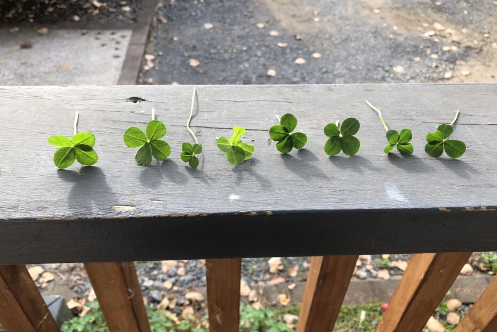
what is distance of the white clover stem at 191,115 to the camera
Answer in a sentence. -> Its depth is about 24.0 in.
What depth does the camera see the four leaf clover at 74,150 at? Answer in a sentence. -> That's 21.5 in.
